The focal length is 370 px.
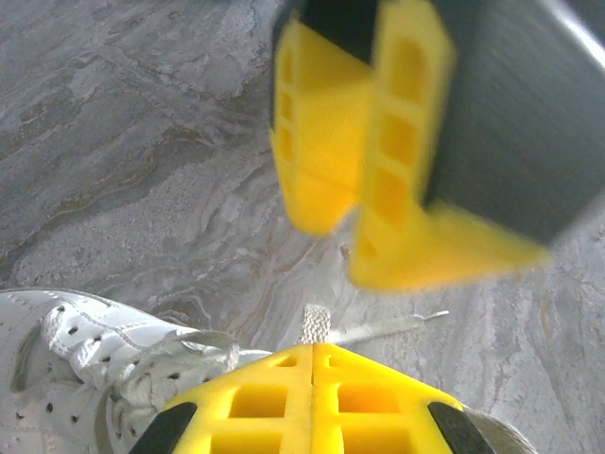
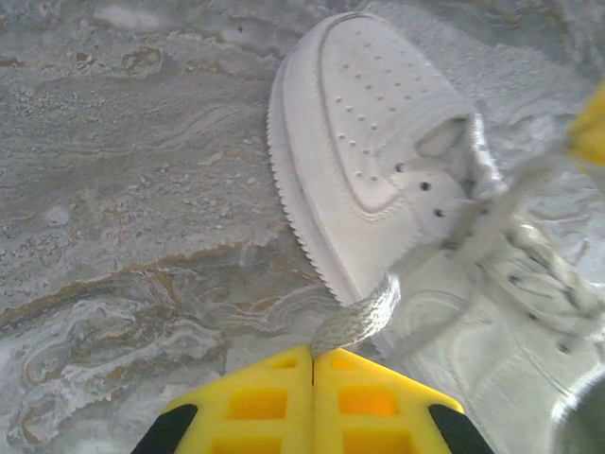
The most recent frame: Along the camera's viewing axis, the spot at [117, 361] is nineteen centimetres out.
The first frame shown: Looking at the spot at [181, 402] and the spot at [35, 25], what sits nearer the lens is the spot at [181, 402].
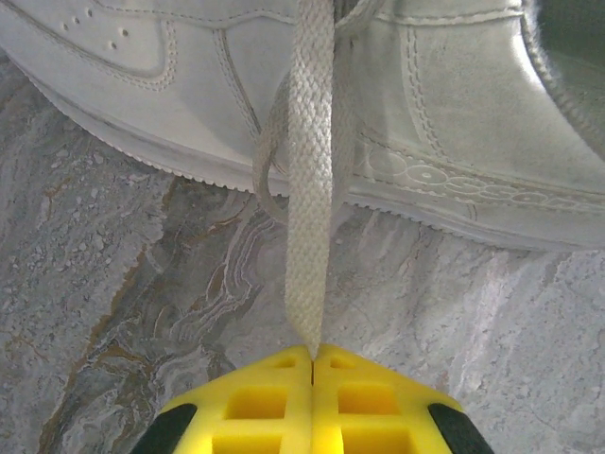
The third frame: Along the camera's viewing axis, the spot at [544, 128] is eight centimetres out.
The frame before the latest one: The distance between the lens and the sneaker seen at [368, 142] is sixteen centimetres.
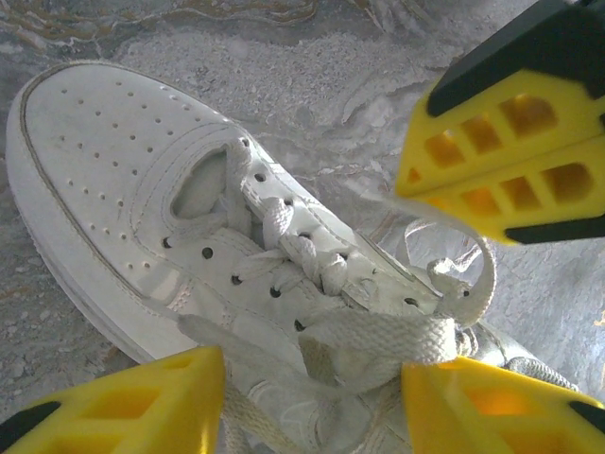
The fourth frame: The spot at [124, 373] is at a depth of eight centimetres.
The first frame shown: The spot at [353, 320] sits twenty-three centimetres from the camera.
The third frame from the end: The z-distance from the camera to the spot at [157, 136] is twenty centimetres.
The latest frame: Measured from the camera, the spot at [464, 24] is twenty-seven centimetres away.
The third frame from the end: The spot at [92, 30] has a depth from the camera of twenty centimetres.
